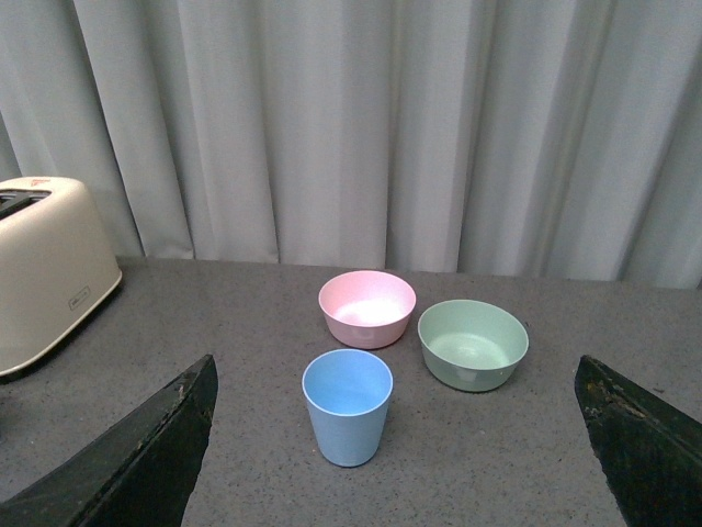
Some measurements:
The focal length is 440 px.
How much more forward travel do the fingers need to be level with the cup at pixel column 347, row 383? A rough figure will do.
Along the tool axis, the cup at pixel column 347, row 383 sits beyond the tool tip by 23 centimetres.
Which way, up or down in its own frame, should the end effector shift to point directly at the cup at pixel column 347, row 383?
For pointing at the cup at pixel column 347, row 383, the required vertical shift in the gripper frame is down.
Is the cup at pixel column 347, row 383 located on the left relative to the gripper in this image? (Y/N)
Y
